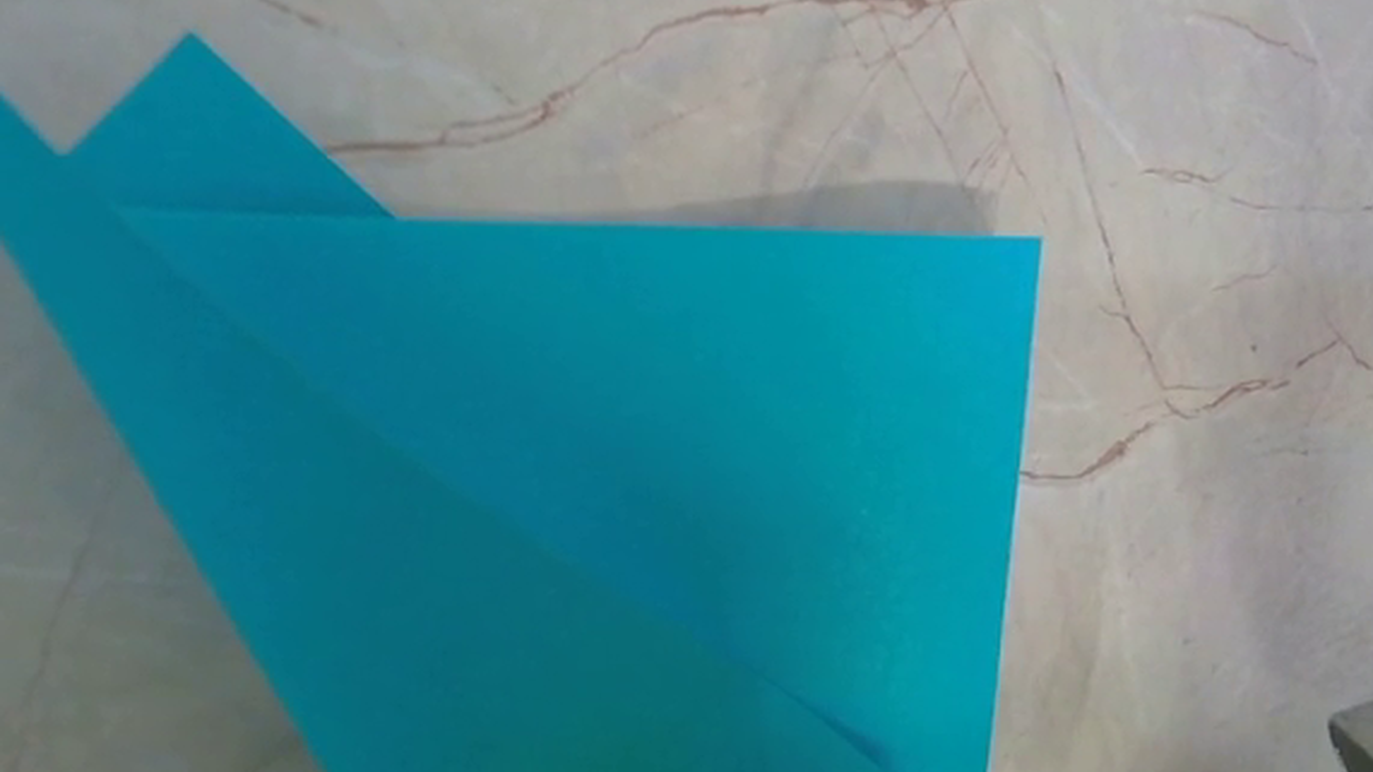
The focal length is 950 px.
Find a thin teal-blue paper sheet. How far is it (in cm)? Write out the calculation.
Position in the image: (602, 530)
Edges: (140, 464), (1006, 554)
Apparent size = sqrt((1006 - 140)^2 + (554 - 464)^2) = 871 px
Physical size: about 7.7 cm
Depth = focal length * physical size / apparent size = 950 * 7.7 / 871 = 8.4 cm
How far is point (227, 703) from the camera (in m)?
0.066
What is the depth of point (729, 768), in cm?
8.8
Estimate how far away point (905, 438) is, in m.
0.090
